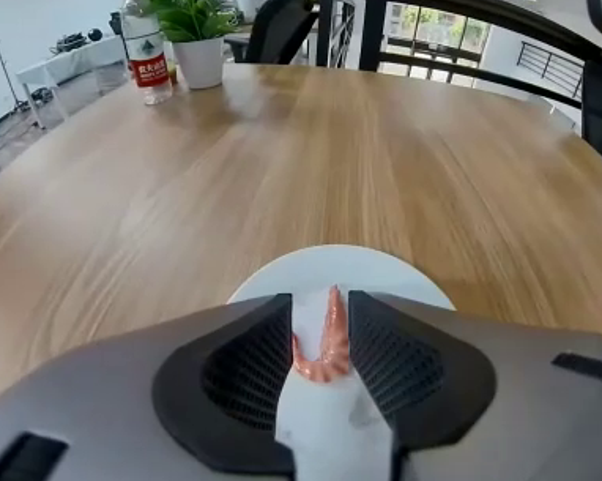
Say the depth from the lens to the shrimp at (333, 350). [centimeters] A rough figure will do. 14 centimetres.
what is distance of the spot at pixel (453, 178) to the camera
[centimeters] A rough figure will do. 24 centimetres.
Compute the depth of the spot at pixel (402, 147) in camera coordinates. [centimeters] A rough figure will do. 28 centimetres.
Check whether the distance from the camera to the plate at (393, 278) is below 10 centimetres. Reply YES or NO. NO.
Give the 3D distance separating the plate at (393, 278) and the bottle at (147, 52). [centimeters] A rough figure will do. 48 centimetres.
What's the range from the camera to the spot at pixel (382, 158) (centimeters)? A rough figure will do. 26 centimetres.
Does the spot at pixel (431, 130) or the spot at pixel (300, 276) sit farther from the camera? The spot at pixel (431, 130).
